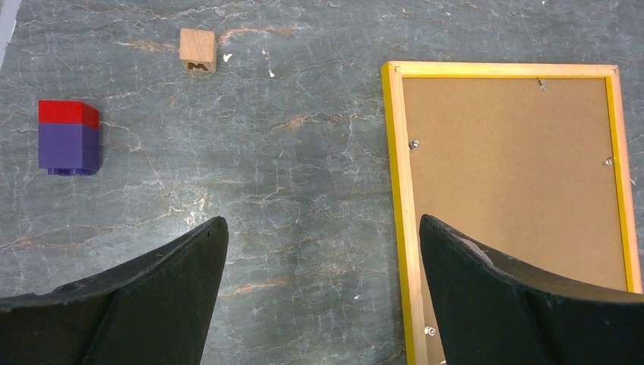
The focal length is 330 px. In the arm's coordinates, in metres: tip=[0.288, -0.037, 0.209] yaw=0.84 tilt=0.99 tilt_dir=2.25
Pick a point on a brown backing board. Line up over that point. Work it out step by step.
Brown backing board: pixel (512, 179)
Going straight down, the gripper lands at: (280, 217)
Offset right in the image ≈ 0.290 m
Offset up in the image ≈ 0.045 m
Image right, in the arm's axes = (cos(yaw), sin(yaw)) = (cos(0.84), sin(0.84)) = (0.667, 0.745)
Image up, in the arm's axes = (-sin(yaw), cos(yaw)) = (-0.745, 0.667)
Move = offset right * image right + offset up * image up = 0.290 * (0.667, 0.745) + 0.045 * (-0.745, 0.667) = (0.160, 0.246) m
Goal = tip + move = (0.288, -0.037) + (0.160, 0.246) = (0.448, 0.209) m
Length of the move = sqrt(0.160^2 + 0.246^2) = 0.293 m
Lined up before moving (within 0.02 m)? 0.293 >= 0.02, so no
